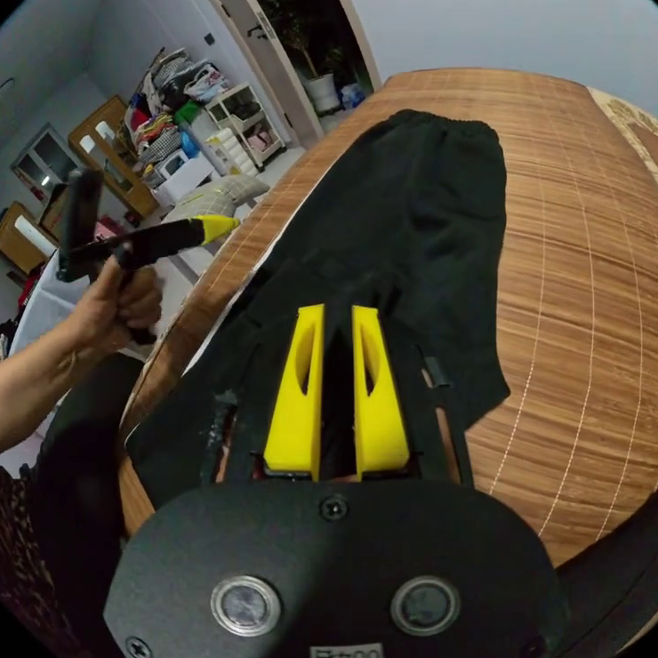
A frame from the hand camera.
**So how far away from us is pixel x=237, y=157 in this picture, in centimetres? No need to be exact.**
Roughly 217 centimetres from the viewpoint.

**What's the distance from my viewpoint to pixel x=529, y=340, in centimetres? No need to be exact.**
I'd say 22 centimetres.

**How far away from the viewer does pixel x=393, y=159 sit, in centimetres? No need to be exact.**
About 35 centimetres.

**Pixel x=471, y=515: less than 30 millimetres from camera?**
No.

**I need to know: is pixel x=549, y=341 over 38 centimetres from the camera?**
No.

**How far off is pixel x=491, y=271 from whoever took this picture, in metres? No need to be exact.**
The depth is 0.24 metres.

